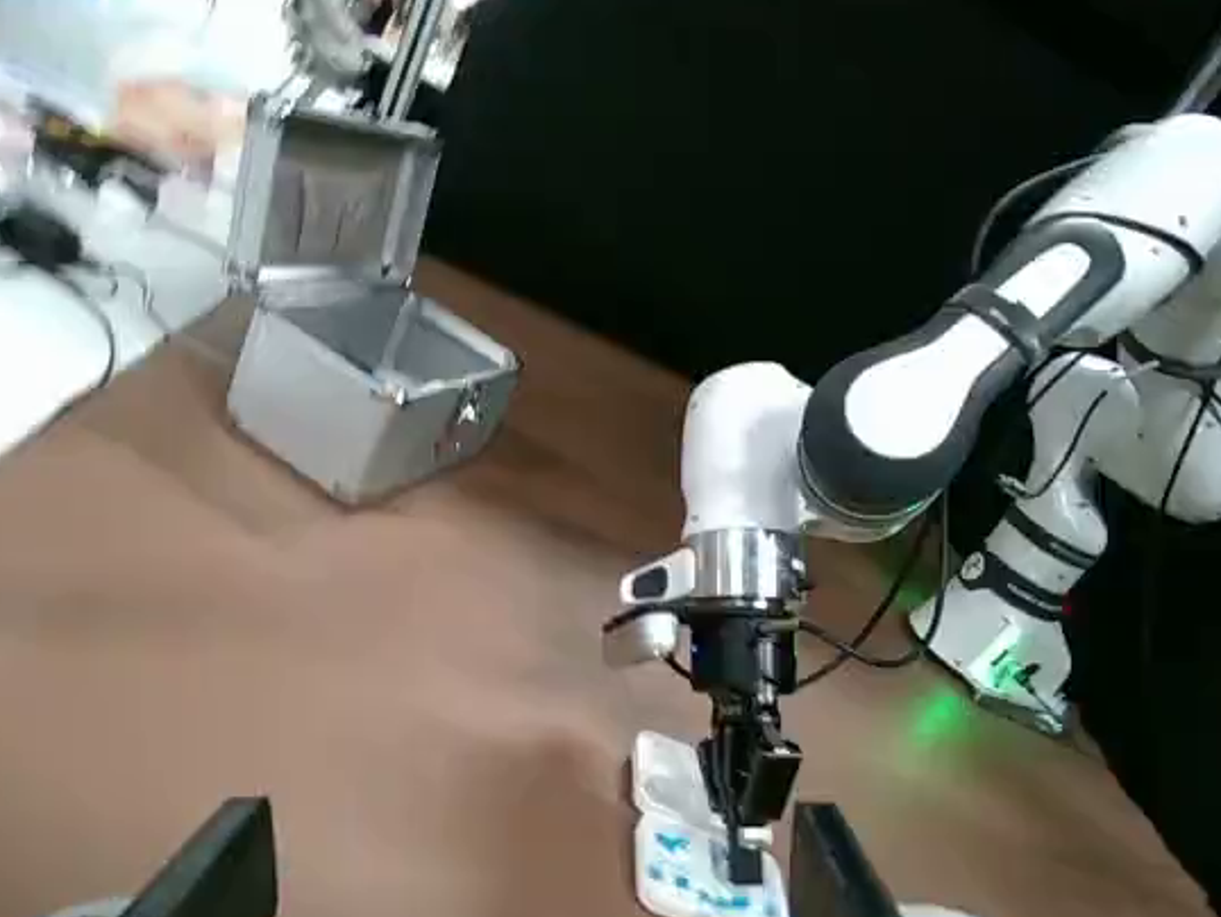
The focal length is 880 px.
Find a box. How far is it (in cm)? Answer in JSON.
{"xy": [366, 384], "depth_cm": 72.8}
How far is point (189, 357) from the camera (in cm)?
87.9
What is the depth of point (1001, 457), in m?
1.160
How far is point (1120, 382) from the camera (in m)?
0.958
